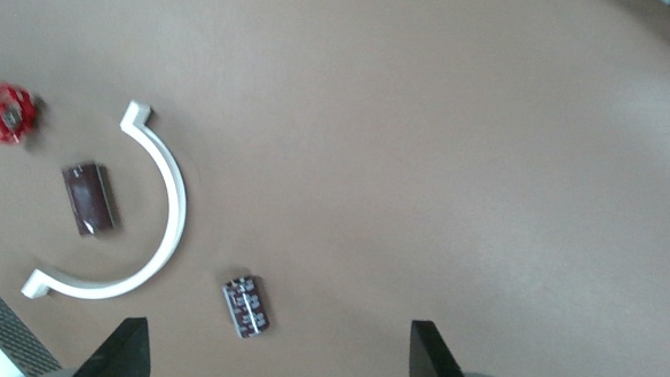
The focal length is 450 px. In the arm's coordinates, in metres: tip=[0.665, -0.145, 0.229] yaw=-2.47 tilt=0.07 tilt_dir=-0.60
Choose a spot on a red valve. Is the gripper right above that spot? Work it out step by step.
Red valve: pixel (6, 111)
Spot straight below the gripper: (301, 238)
Error right in the picture ≈ -0.243 m
Error up in the picture ≈ 0.114 m
Picture right, in the arm's axes = (cos(yaw), sin(yaw)) = (cos(-2.47), sin(-2.47)) = (-0.783, -0.622)
Picture up, in the arm's axes = (-sin(yaw), cos(yaw)) = (0.622, -0.783)
Move = error right × picture right + error up × picture up = -0.243 × (-0.783, -0.622) + 0.114 × (0.622, -0.783) = (0.261, 0.062) m
New position = tip + move = (0.665, -0.145) + (0.261, 0.062) = (0.926, -0.083) m
Distance to move = √(0.261² + 0.062²) = 0.268 m
Lined up (within 0.02 m)? 0.268 ≥ 0.02, so no
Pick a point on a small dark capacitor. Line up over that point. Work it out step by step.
Small dark capacitor: pixel (246, 306)
Spot straight below the gripper: (301, 238)
Error right in the picture ≈ -0.047 m
Error up in the picture ≈ -0.054 m
Picture right, in the arm's axes = (cos(yaw), sin(yaw)) = (cos(-2.47), sin(-2.47)) = (-0.783, -0.622)
Picture up, in the arm's axes = (-sin(yaw), cos(yaw)) = (0.622, -0.783)
Move = error right × picture right + error up × picture up = -0.047 × (-0.783, -0.622) + (-0.054) × (0.622, -0.783) = (0.003, 0.072) m
New position = tip + move = (0.665, -0.145) + (0.003, 0.072) = (0.668, -0.073) m
Distance to move = √(0.003² + 0.072²) = 0.072 m
Lined up before the move (within 0.02 m)? 0.072 ≥ 0.02, so no
